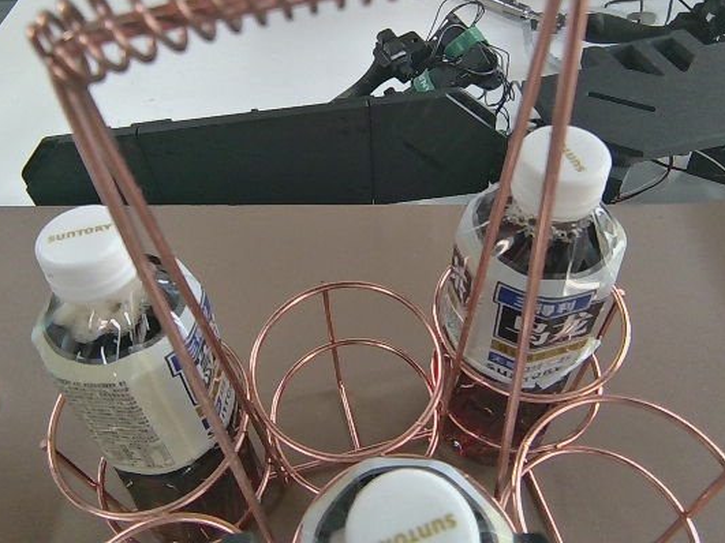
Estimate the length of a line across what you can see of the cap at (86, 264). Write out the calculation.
Physical size ≈ 3.1 cm
Endpoints: (62, 215), (102, 297)
Size in the image = sqrt((102 - 62)^2 + (297 - 215)^2) = 91 px
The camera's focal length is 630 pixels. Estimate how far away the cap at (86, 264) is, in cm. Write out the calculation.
Distance from the camera = focal length * physical size / size in the image = 630 * 3.1 / 91 = 21.5 cm
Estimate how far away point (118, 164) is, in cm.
11.8
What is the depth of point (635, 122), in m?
0.49
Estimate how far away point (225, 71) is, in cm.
80.0
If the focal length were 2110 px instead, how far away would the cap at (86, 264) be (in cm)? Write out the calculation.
Distance from the camera = focal length * physical size / size in the image = 2110 * 3.1 / 91 = 71.9 cm
